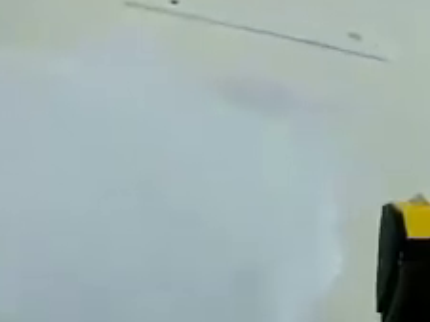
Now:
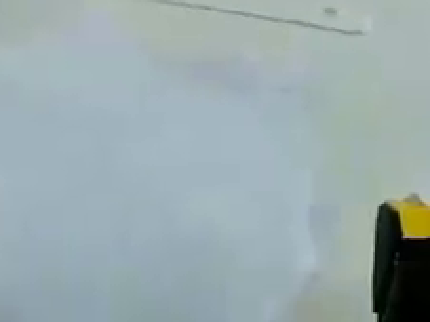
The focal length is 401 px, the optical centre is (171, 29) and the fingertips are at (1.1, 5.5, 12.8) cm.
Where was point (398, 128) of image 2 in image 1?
[415, 147]
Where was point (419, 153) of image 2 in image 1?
out of view
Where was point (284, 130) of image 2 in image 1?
[311, 146]
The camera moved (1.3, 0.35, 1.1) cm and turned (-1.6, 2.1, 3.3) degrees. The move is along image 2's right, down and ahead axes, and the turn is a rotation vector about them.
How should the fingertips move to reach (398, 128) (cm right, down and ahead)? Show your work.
Match in image 1: (415, 147)
Lens distortion: too large to triangulate
Depth ≈ 19.7 cm
Right of the camera ≈ 12.9 cm
Down from the camera ≈ 5.7 cm
From the fingertips = (right, down, depth) − fingertips = (12.9, 5.7, 19.7) − (1.1, 5.5, 12.8) = (11.8, 0.2, 6.9) cm
Between the fingers? no
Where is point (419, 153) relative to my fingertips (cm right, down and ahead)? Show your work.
Match in image 1: out of view, so can't triangulate
Depth ≈ 17.6 cm
Right of the camera ≈ 13.1 cm
Down from the camera ≈ 6.6 cm
From the fingertips = (right, down, depth) − fingertips = (13.1, 6.6, 17.6) − (1.1, 5.5, 12.8) = (12.0, 1.1, 4.8) cm
Between the fingers? no
